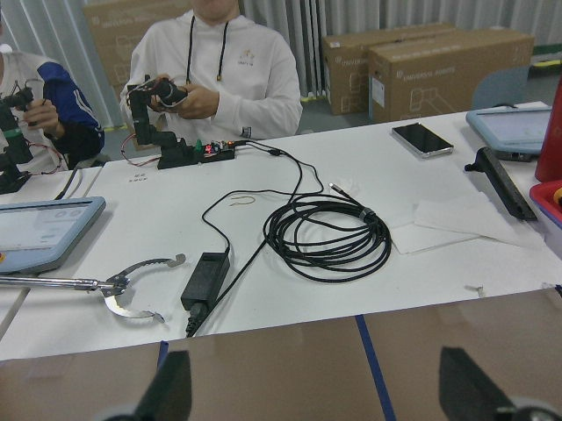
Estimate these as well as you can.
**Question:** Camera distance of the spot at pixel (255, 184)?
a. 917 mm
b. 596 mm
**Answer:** a.

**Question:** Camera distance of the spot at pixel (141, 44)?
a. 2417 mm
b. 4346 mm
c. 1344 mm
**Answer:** c.

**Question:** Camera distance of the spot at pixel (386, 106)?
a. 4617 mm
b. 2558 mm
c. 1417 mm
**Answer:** b.

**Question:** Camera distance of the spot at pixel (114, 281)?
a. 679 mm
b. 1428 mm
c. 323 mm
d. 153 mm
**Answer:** a.

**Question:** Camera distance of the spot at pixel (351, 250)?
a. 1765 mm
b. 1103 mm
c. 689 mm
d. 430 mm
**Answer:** c.

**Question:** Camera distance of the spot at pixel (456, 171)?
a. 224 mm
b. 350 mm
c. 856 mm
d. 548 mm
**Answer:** c.

